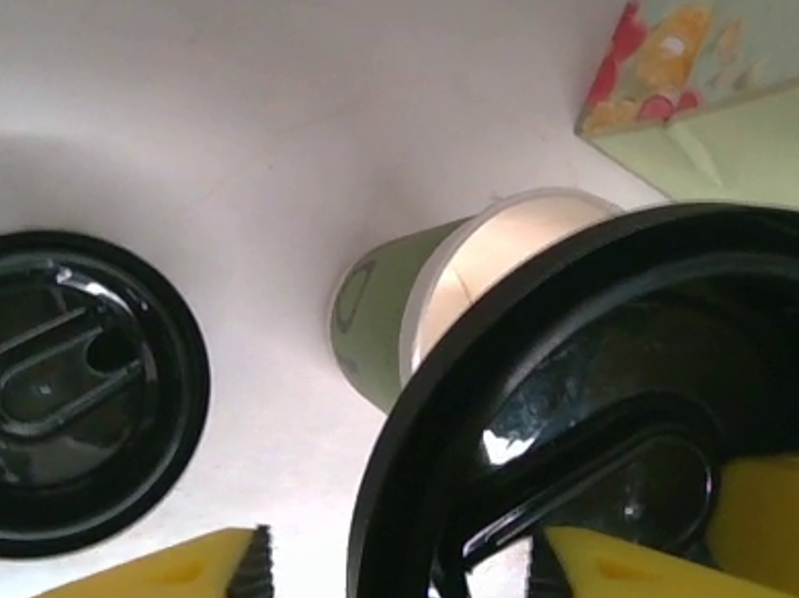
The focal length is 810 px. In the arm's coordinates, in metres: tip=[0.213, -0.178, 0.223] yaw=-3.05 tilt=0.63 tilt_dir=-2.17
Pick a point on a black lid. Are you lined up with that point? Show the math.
Black lid: pixel (31, 396)
Going straight down, the gripper lands at: (399, 566)
Gap right in the image ≈ -0.039 m
Gap up in the image ≈ 0.003 m
Image right, in the arm's axes = (cos(yaw), sin(yaw)) = (cos(-3.05), sin(-3.05)) = (-0.996, -0.091)
Image up, in the arm's axes = (-sin(yaw), cos(yaw)) = (0.091, -0.996)
Move = gap right × image right + gap up × image up = -0.039 × (-0.996, -0.091) + 0.003 × (0.091, -0.996) = (0.039, 0.001) m
Goal = tip + move = (0.213, -0.178) + (0.039, 0.001) = (0.252, -0.177) m
Distance to move = √(0.039² + 0.001²) = 0.039 m
Lined up (within 0.02 m)? 0.039 ≥ 0.02, so no
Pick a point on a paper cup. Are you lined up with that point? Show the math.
Paper cup: pixel (414, 283)
Going straight down, the gripper lands at: (399, 566)
Gap right in the image ≈ 0.057 m
Gap up in the image ≈ 0.033 m
Image right, in the arm's axes = (cos(yaw), sin(yaw)) = (cos(-3.05), sin(-3.05)) = (-0.996, -0.091)
Image up, in the arm's axes = (-sin(yaw), cos(yaw)) = (0.091, -0.996)
Move = gap right × image right + gap up × image up = 0.057 × (-0.996, -0.091) + 0.033 × (0.091, -0.996) = (-0.054, -0.038) m
Goal = tip + move = (0.213, -0.178) + (-0.054, -0.038) = (0.159, -0.216) m
Distance to move = √((-0.054)² + (-0.038)²) = 0.066 m
Lined up (within 0.02 m)? 0.066 ≥ 0.02, so no
